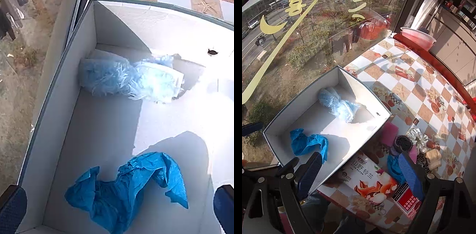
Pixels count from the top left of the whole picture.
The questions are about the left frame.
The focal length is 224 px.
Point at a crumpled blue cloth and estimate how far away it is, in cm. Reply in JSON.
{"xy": [129, 192], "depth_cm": 23.9}
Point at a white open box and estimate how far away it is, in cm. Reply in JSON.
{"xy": [67, 79], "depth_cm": 24.2}
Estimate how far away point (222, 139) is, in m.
0.260
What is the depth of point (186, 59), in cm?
32.2
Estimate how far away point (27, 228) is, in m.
0.196
